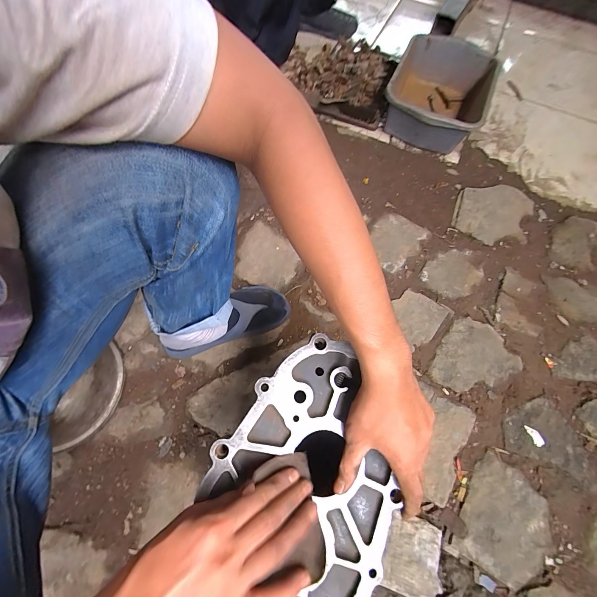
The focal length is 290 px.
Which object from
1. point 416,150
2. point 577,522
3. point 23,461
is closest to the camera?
point 23,461

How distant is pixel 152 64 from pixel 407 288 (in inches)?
23.88

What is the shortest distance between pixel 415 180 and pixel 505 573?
81.4cm

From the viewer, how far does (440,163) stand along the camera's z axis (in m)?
0.794

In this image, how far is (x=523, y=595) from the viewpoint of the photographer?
440 millimetres

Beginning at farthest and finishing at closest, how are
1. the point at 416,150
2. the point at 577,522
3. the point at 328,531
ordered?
the point at 416,150 > the point at 577,522 > the point at 328,531

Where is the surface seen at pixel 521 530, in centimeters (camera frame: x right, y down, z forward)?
(36.5, 37.9, 46.8)

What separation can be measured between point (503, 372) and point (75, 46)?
0.715 m

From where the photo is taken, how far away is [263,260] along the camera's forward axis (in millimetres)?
650

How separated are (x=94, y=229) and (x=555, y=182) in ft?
3.405

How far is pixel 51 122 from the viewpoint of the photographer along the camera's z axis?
13.8cm

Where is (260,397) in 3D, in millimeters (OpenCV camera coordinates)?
(-39, 102, 294)

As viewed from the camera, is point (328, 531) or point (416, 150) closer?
point (328, 531)

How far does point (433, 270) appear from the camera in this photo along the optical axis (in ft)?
2.161

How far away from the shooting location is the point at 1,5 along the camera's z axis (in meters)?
0.106

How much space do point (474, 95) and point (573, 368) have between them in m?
0.781

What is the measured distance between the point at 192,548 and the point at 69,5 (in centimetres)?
31.2

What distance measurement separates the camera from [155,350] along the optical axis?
22.90 inches

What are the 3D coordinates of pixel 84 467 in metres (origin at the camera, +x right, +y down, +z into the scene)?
(-0.385, 0.304, 0.515)

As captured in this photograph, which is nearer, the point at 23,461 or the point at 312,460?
the point at 312,460

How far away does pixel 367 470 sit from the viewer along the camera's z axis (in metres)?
0.295

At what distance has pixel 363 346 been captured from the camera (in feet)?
0.806

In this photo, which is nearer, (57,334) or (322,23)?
(57,334)
